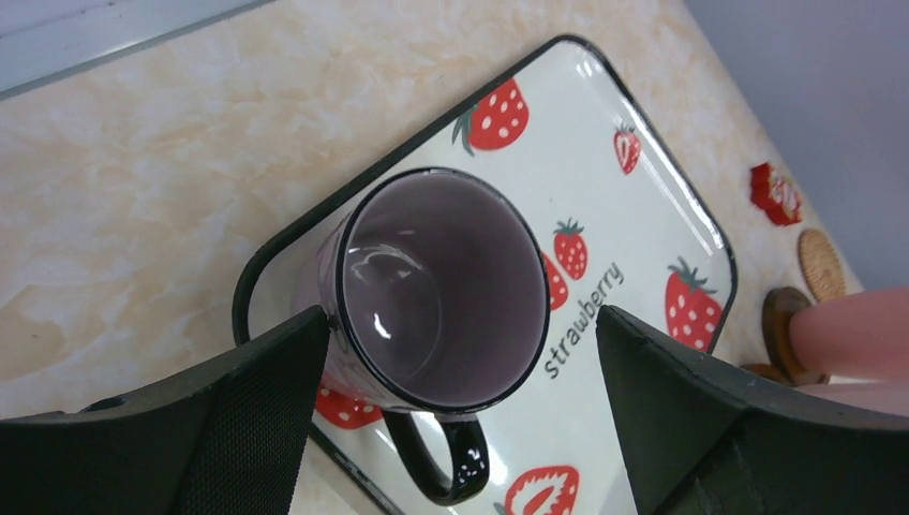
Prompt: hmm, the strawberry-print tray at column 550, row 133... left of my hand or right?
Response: Right.

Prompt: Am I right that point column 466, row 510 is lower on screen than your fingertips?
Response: Yes.

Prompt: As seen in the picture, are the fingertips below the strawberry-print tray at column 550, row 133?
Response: Yes.

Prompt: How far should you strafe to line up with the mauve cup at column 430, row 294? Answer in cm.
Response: Left by 1.6 cm.

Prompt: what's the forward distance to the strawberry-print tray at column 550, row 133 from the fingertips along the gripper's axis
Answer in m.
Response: 0.212 m.

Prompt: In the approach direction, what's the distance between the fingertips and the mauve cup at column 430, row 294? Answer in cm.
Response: 5.6 cm.

